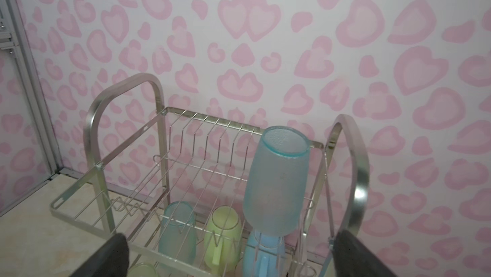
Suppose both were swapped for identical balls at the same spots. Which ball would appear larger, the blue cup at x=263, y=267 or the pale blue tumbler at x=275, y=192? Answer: the pale blue tumbler
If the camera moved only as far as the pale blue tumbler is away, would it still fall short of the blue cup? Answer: yes
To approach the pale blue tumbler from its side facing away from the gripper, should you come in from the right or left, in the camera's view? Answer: right
